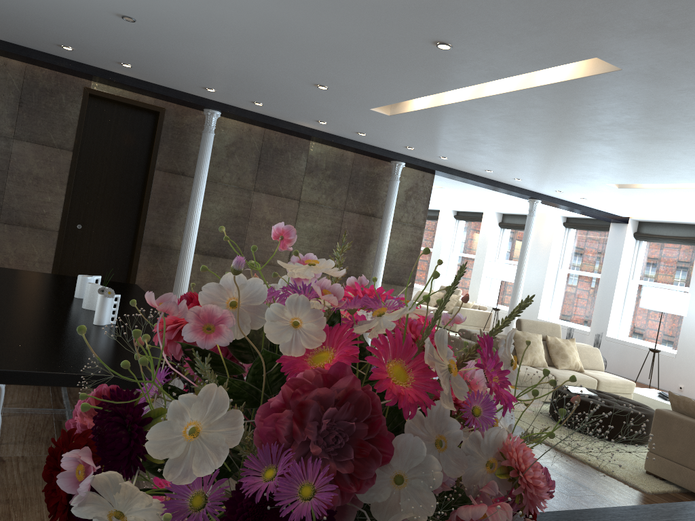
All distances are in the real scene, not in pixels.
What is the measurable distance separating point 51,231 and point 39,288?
10.3ft

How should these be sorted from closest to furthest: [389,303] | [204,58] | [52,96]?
1. [389,303]
2. [204,58]
3. [52,96]

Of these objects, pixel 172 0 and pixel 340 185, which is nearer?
pixel 172 0

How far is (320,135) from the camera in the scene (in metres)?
8.43

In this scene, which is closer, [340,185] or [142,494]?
[142,494]

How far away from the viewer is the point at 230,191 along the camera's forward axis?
8.35 metres

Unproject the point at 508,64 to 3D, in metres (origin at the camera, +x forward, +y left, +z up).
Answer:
(4.42, -1.18, 1.44)

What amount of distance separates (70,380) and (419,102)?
15.4 feet

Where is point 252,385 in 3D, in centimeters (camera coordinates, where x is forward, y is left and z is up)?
(53, 8, -11)

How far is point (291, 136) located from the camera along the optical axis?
28.5ft

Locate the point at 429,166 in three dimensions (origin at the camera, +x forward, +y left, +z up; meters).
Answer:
(9.34, -1.27, 1.46)

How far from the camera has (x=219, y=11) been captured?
4.41 m

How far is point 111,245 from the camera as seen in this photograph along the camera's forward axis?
312 inches

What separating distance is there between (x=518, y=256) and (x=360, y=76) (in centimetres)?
1012

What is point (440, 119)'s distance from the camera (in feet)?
21.3

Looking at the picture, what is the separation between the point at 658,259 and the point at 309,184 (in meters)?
7.00

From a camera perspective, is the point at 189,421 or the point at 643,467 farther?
the point at 643,467

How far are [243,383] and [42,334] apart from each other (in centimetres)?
301

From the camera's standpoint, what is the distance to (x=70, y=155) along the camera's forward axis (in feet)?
24.2

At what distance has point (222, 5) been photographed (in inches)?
168

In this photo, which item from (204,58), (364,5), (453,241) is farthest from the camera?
(453,241)

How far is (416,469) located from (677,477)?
17.7 ft

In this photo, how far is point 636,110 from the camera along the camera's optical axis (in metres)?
4.92
